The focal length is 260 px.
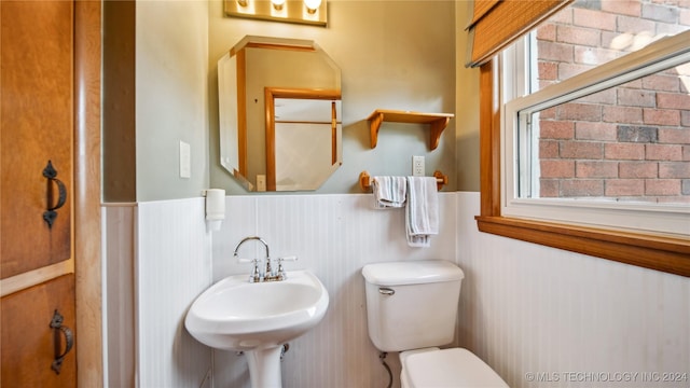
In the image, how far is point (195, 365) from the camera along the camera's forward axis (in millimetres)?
972

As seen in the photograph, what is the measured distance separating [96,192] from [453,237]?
1.42 meters

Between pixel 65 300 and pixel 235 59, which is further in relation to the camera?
pixel 235 59

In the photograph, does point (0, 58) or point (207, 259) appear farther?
point (207, 259)

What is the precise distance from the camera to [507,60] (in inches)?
43.7

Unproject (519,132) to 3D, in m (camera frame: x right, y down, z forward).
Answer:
(0.73, -0.26, 1.08)

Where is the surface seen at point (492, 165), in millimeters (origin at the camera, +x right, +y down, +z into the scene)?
(658, -128, 1142)

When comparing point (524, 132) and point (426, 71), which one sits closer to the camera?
point (524, 132)

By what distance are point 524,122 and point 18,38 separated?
149 cm

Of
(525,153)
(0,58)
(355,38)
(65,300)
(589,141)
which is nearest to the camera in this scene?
(0,58)

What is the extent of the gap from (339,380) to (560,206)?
1.23 metres

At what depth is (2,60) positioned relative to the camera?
454 millimetres

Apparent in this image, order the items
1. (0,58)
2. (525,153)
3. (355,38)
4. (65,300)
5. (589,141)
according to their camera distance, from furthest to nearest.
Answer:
(355,38) > (525,153) > (589,141) > (65,300) > (0,58)

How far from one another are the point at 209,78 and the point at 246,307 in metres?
1.03

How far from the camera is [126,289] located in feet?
2.06

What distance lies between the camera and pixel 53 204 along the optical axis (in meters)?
0.55

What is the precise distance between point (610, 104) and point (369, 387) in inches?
59.7

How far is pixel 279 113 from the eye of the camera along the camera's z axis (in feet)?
4.02

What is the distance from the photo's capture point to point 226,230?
1.17 meters

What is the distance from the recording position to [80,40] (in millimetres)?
605

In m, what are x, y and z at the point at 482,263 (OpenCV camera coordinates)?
(0.64, 0.32, 1.19)

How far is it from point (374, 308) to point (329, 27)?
1369mm

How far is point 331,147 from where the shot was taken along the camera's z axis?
126 centimetres
